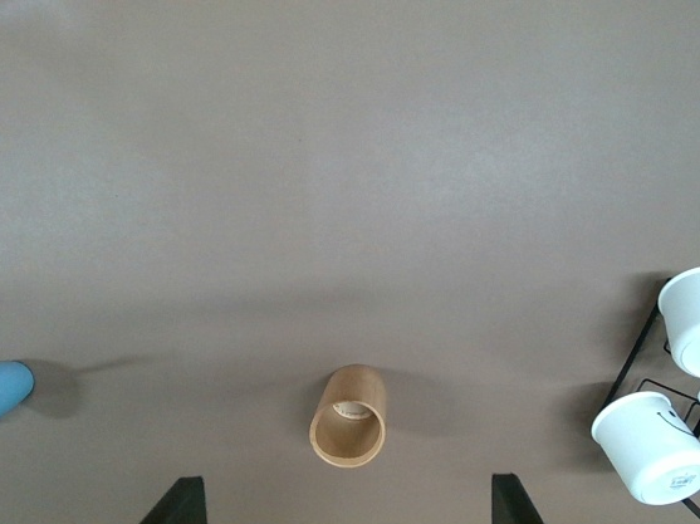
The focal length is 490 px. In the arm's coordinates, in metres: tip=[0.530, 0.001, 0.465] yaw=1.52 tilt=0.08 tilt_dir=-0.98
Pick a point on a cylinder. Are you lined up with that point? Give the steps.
Cylinder: pixel (347, 427)
Spot straight below the gripper: (392, 291)
Offset right in the picture ≈ -0.055 m
Offset up in the picture ≈ -0.162 m
Picture right, in the arm's axes = (cos(yaw), sin(yaw)) = (cos(1.52), sin(1.52)) = (0.051, 0.999)
Picture up, in the arm's axes = (-sin(yaw), cos(yaw)) = (-0.999, 0.051)
Move = offset right * picture right + offset up * picture up = -0.055 * (0.051, 0.999) + (-0.162) * (-0.999, 0.051) = (0.159, -0.063) m
Goal = tip + move = (0.530, 0.001) + (0.159, -0.063) = (0.689, -0.062) m
Distance to move = sqrt(0.159^2 + (-0.063)^2) = 0.171 m
Lined up (within 0.02 m)? 0.171 >= 0.02, so no
